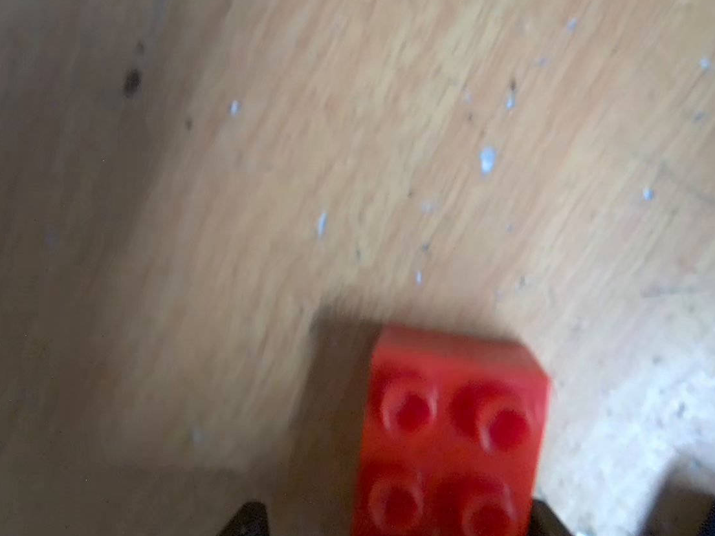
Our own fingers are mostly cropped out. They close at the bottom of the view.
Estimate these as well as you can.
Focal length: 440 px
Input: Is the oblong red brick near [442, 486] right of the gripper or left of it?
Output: Right
